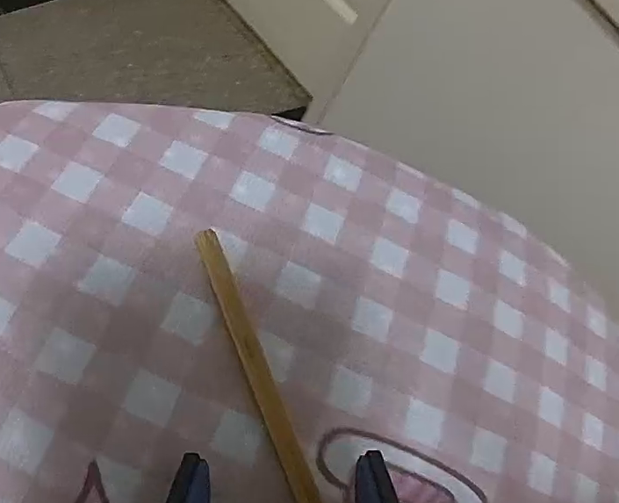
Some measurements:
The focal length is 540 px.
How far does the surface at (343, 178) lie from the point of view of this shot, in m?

about 0.184 metres

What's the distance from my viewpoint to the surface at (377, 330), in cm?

about 15.8 centimetres

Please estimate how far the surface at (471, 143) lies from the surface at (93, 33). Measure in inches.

about 42.5 inches

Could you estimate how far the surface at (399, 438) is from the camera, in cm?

about 14.3 centimetres

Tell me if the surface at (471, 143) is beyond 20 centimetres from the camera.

yep

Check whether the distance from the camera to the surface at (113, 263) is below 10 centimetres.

nope

